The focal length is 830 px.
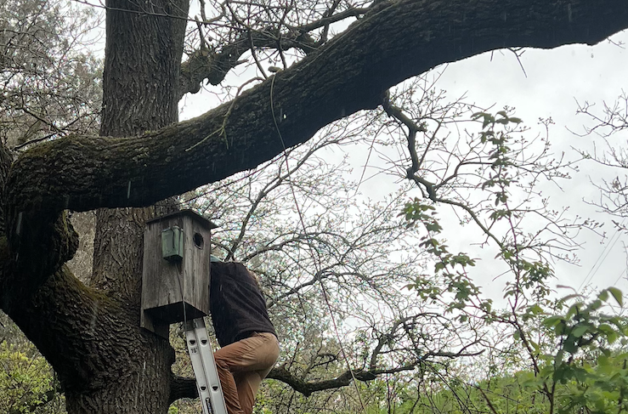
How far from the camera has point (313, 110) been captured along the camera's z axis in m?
4.05

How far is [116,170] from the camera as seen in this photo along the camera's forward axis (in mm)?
4358

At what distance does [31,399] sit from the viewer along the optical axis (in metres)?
7.74

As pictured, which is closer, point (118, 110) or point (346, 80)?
point (346, 80)

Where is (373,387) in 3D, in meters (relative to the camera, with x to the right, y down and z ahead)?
(0.48, 1.46, 6.74)

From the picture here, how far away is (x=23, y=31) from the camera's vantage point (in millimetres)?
8222

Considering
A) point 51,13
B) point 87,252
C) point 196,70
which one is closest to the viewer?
point 196,70

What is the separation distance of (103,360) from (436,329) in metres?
2.77

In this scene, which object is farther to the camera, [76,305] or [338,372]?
[338,372]

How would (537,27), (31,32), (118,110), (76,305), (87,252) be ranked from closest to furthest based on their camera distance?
(537,27), (76,305), (118,110), (31,32), (87,252)

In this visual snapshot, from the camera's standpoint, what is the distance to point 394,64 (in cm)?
392

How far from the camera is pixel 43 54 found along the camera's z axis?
320 inches

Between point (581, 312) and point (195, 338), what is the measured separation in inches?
119

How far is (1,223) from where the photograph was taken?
4.58 meters

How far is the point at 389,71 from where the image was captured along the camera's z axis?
156 inches

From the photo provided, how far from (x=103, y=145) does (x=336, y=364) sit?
14.7 ft

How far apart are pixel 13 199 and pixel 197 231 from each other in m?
1.38

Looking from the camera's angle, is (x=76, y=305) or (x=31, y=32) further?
(x=31, y=32)

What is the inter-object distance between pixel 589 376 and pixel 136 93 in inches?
164

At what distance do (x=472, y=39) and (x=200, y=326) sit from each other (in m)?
2.36

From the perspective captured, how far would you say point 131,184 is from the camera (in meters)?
4.38

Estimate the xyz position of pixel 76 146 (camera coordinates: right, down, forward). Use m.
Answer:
(-1.29, -0.33, 4.40)

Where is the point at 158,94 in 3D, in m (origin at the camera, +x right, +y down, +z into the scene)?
(-1.11, -0.80, 5.87)
